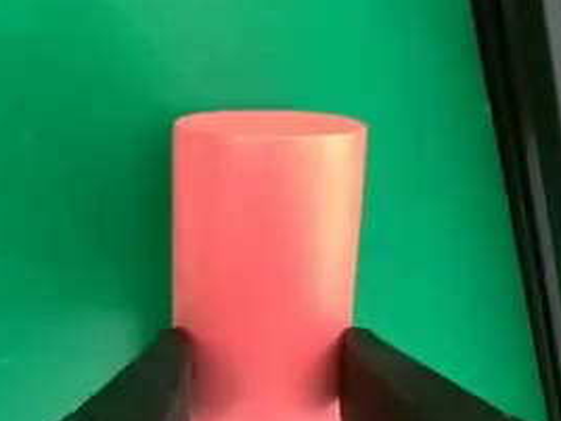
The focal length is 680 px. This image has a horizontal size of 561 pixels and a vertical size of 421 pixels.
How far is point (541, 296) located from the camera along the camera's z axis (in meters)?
0.119

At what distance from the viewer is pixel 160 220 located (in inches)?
3.88

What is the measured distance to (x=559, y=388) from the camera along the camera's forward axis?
12.6cm

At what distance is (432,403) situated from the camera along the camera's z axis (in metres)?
0.080

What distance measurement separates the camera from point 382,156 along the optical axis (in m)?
0.106

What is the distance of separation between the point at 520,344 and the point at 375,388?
47 millimetres

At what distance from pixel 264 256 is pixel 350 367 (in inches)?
0.83

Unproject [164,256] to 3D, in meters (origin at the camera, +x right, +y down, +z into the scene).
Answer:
(-0.017, 0.007, 0.100)

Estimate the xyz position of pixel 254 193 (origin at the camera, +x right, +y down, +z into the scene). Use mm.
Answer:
(-4, -2, 88)

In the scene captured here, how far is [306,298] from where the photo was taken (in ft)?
0.305

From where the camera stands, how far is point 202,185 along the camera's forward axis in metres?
0.089

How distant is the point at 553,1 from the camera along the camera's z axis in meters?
0.095

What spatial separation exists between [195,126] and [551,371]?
0.259 ft

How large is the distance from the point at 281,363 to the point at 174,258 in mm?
21

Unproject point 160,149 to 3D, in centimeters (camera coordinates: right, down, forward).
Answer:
(-1.7, -0.9, 9.5)

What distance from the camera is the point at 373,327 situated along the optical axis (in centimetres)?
11.5
